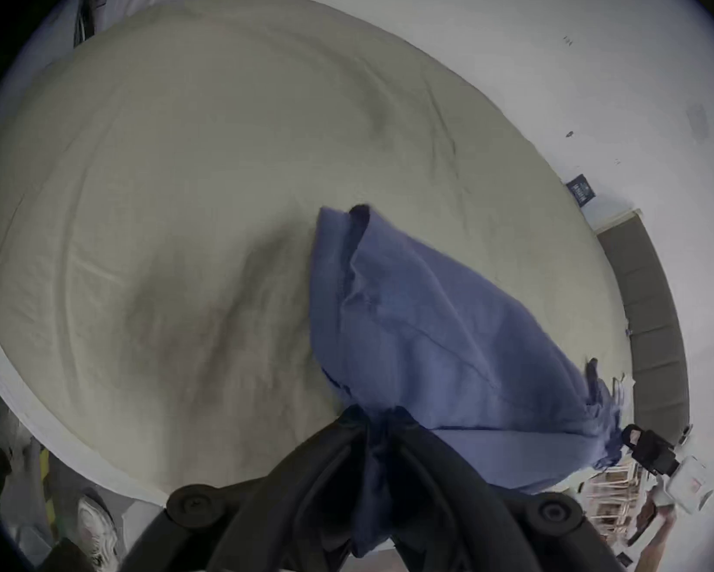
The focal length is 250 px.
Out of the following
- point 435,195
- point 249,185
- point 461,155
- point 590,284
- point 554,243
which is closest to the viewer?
point 249,185

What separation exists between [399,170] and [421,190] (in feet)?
0.09

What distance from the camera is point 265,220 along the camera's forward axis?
0.15 metres

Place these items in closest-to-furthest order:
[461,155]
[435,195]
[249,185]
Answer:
[249,185] < [435,195] < [461,155]

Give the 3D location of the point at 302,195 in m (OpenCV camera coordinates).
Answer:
(-0.039, -0.064, 0.166)

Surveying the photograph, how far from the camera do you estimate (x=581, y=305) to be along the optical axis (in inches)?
14.47

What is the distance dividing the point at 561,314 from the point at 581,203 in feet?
3.80

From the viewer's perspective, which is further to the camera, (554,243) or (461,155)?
(554,243)

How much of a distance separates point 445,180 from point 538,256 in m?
0.20

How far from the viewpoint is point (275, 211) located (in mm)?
154

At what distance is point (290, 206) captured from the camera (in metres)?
0.16

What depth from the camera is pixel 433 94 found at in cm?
35.5

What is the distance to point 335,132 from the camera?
0.20m

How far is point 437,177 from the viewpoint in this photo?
23.9 cm

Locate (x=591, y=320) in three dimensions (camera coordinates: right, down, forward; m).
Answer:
(0.529, 0.067, 0.384)

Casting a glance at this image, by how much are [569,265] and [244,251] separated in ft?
1.91

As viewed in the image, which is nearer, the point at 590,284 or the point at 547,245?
the point at 547,245

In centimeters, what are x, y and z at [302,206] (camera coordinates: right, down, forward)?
(-3.8, -5.5, 16.3)

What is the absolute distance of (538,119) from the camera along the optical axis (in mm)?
692

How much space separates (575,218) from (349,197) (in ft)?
3.10

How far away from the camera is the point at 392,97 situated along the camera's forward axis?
271mm

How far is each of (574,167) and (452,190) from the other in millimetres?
1162

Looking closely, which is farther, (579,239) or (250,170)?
(579,239)
